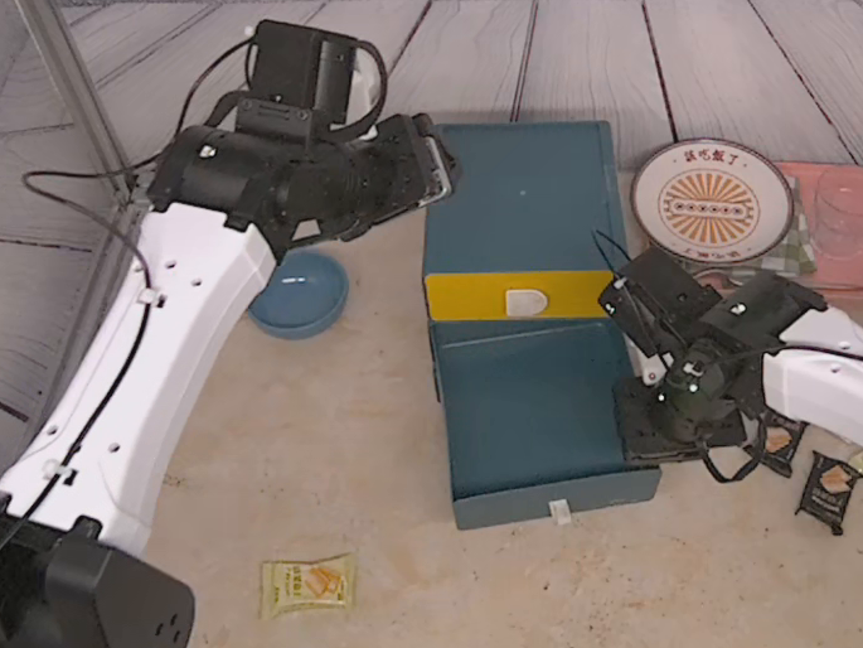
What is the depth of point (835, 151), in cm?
125.3
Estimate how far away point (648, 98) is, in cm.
119.2
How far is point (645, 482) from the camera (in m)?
0.96
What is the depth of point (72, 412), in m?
0.47
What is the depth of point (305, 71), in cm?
58.1
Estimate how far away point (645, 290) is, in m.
0.68
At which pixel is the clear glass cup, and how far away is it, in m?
(849, 203), 1.145 m
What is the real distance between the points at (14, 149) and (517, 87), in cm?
57.1
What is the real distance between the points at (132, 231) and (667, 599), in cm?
79.0
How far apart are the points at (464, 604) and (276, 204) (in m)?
0.50
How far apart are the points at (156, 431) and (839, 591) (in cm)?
66.7
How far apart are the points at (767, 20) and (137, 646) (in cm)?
91.8
